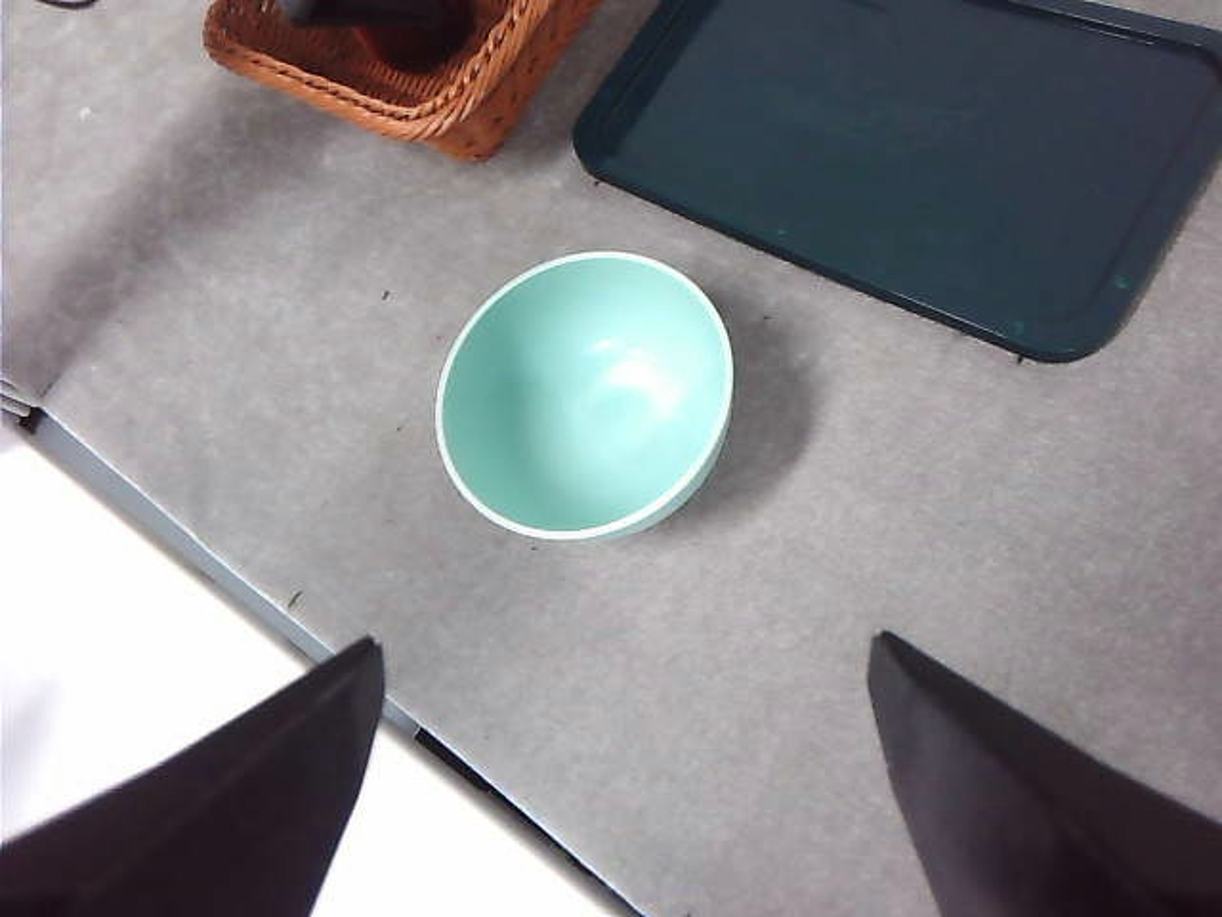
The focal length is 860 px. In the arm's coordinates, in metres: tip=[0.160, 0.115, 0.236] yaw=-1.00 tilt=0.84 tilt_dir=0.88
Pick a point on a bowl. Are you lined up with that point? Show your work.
Bowl: at (583, 392)
Where the gripper would land if lowered straight down: (813, 772)
Offset right in the image ≈ -0.088 m
Offset up in the image ≈ 0.160 m
Image right, in the arm's axes = (cos(yaw), sin(yaw)) = (cos(-1.00), sin(-1.00)) = (0.540, -0.841)
Image up, in the arm's axes = (-sin(yaw), cos(yaw)) = (0.841, 0.540)
Move = offset right × image right + offset up × image up = -0.088 × (0.540, -0.841) + 0.160 × (0.841, 0.540) = (0.087, 0.160) m
Goal = tip + move = (0.160, 0.115) + (0.087, 0.160) = (0.247, 0.275) m
Distance to move = √(0.087² + 0.160²) = 0.182 m
Lined up (within 0.02 m)? 0.182 ≥ 0.02, so no
